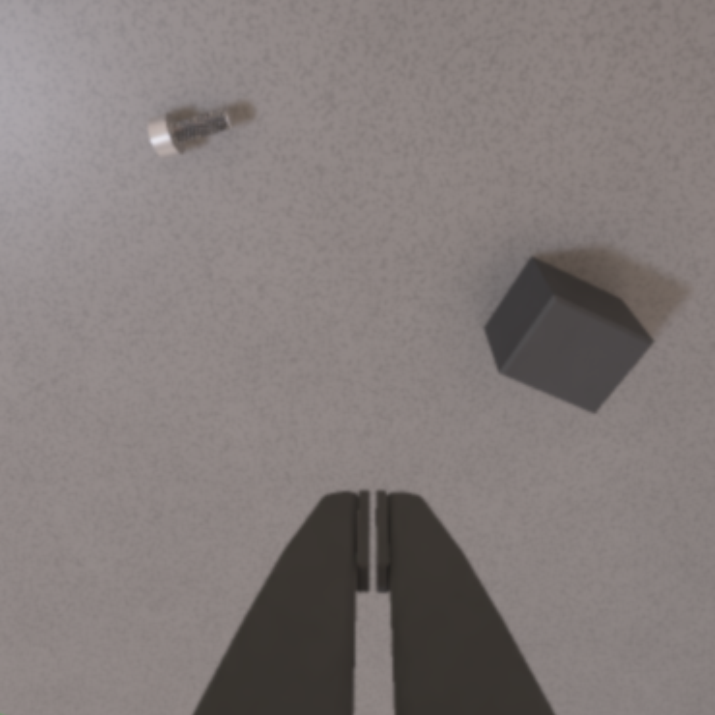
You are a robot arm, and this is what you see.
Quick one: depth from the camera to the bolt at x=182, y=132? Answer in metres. 0.228 metres.
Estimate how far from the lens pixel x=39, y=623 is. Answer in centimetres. 39.6 centimetres.
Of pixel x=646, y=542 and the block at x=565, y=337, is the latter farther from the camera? Nope.
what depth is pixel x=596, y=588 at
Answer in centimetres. 37.4 centimetres.
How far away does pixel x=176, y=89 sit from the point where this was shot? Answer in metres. 0.230 metres.
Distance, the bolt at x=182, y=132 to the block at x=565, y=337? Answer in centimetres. 16.1 centimetres.
